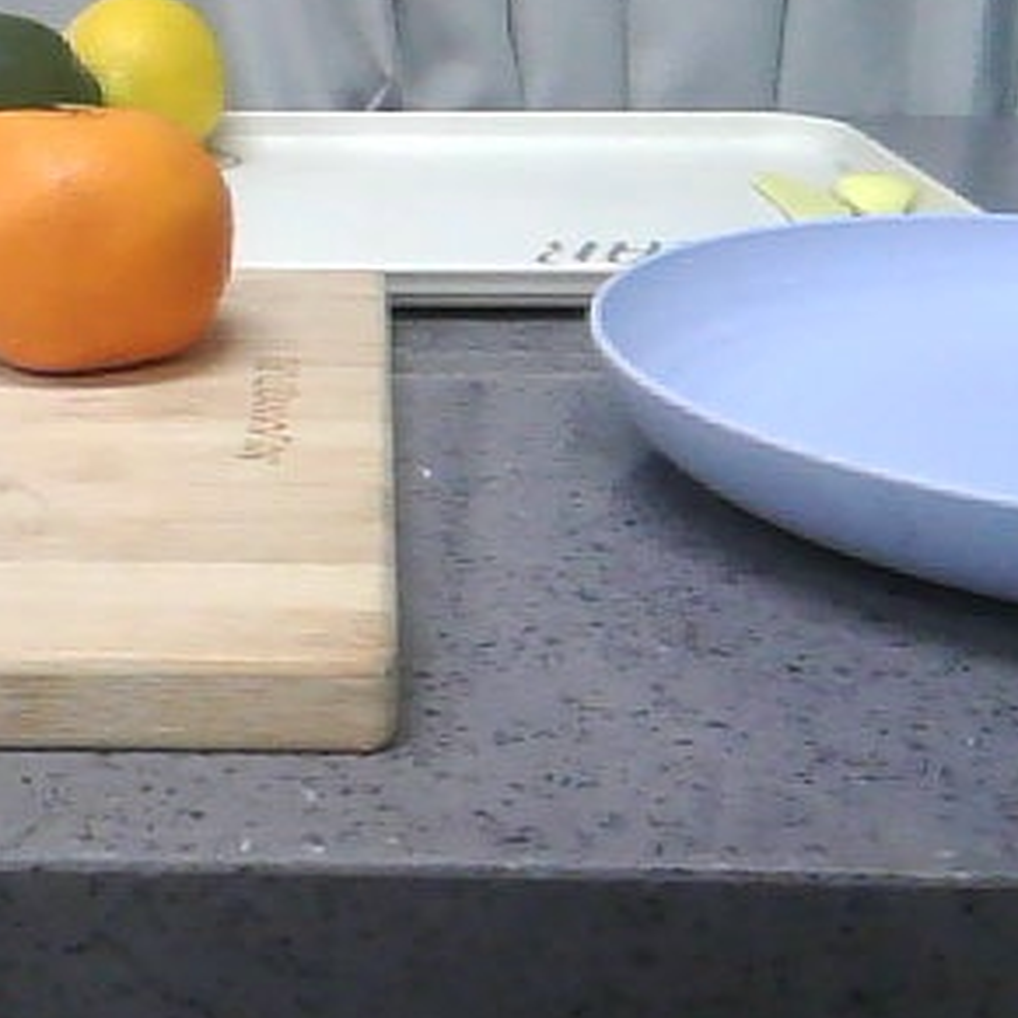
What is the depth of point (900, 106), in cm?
84.0
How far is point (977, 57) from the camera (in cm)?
83.4
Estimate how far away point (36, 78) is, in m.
0.597
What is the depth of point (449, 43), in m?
0.817
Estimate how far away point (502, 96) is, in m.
0.827
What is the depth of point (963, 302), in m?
0.471
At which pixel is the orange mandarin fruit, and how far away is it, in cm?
(40, 236), 36.7 cm
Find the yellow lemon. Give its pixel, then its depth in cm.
(145, 50), 64.4 cm
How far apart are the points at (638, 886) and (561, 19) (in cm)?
64.6
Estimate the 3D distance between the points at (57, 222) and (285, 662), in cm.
14.3
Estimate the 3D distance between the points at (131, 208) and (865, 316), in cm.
20.8
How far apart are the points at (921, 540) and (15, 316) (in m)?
0.195
